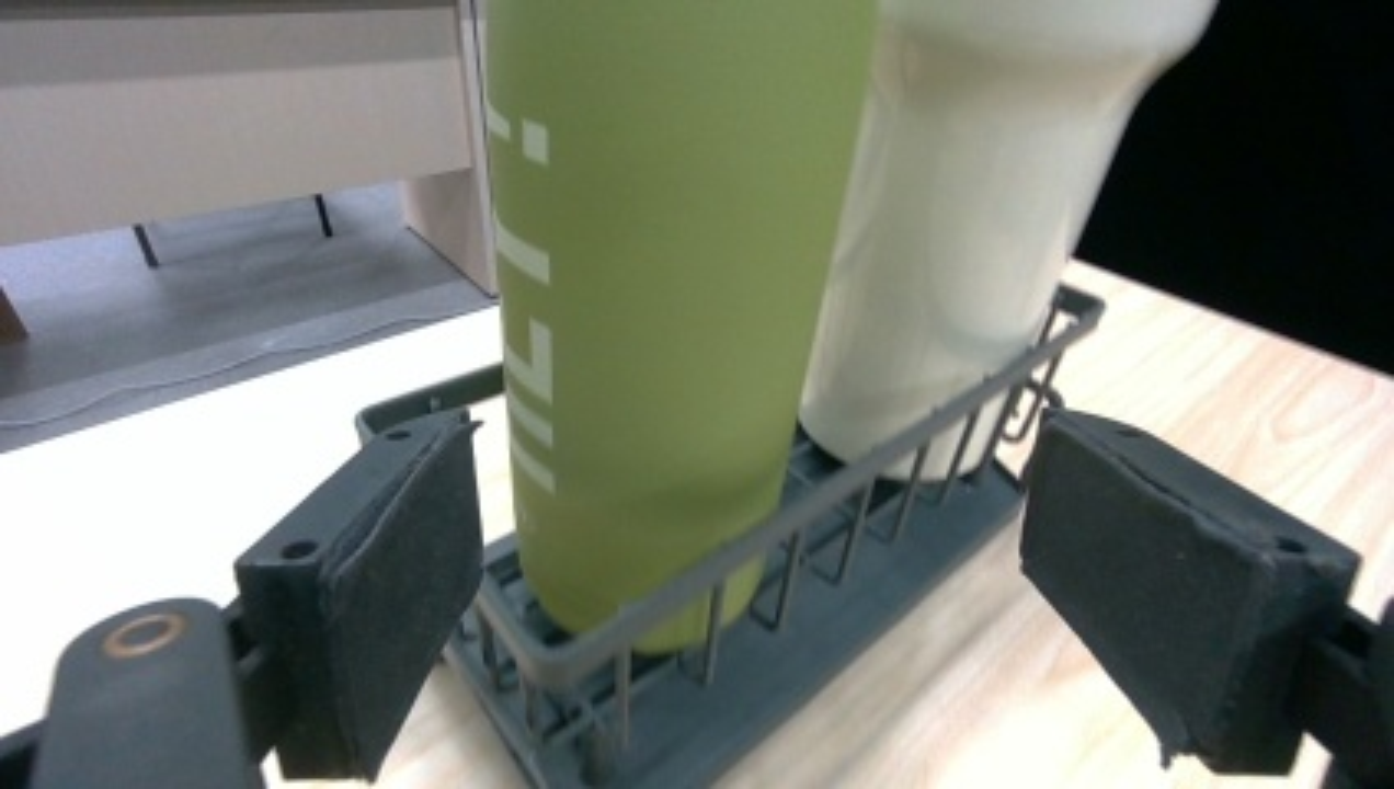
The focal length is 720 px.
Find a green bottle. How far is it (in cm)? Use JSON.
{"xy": [675, 106], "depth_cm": 10.7}
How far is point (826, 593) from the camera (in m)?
0.247
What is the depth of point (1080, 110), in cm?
17.6
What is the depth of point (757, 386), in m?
0.143
